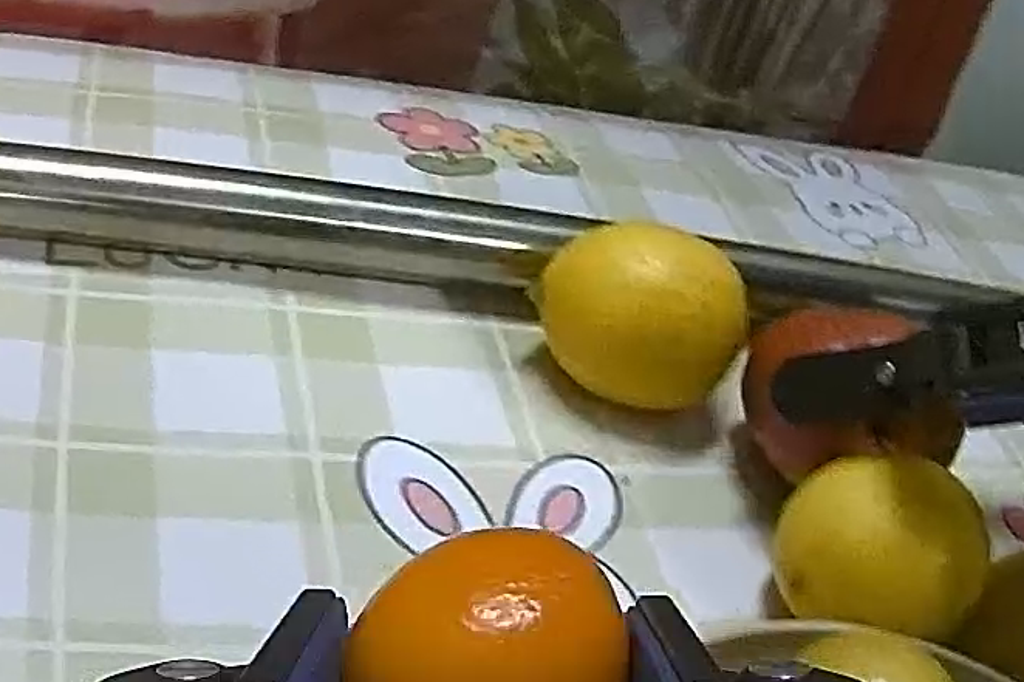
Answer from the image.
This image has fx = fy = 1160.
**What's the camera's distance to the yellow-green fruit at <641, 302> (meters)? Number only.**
0.321

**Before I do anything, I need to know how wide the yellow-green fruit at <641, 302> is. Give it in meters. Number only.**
0.060

